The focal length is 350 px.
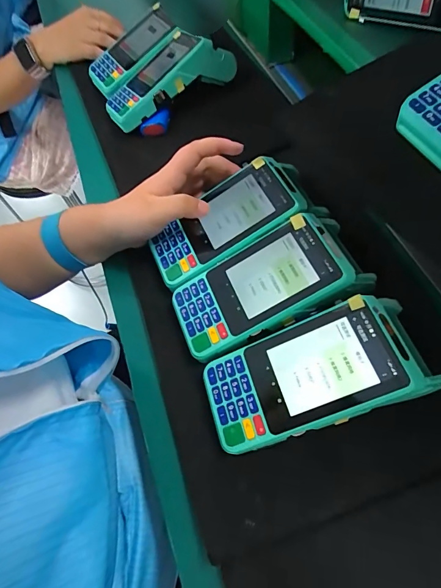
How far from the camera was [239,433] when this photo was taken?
257mm

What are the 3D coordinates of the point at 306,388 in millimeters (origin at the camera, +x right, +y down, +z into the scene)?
(62, 68, 253)

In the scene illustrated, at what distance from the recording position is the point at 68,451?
18.9 cm

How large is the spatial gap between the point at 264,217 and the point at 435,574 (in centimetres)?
29.8

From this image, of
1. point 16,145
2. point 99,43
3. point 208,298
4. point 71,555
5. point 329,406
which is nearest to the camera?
point 71,555

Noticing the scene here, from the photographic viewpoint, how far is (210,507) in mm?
256

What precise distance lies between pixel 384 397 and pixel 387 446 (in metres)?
0.06

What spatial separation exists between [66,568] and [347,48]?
18.42 inches

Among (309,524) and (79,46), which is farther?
(79,46)

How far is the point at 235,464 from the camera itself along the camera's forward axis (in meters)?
0.27

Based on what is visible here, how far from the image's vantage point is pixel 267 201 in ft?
1.04

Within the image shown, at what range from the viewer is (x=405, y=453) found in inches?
10.28

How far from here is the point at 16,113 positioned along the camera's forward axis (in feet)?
2.31

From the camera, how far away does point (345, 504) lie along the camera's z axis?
0.824 ft

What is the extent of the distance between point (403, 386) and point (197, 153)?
9.79 inches

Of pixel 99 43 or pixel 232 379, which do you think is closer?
pixel 232 379

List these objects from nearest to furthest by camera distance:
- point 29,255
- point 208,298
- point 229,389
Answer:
point 229,389 → point 208,298 → point 29,255

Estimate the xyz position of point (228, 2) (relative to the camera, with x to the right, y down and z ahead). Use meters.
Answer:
(0.013, -0.449, 0.539)

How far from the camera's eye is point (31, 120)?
2.386ft

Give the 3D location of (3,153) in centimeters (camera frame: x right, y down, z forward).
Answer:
(-44.9, -29.1, 72.6)

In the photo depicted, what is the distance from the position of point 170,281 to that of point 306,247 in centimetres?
12.9

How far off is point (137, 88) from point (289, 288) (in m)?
0.34
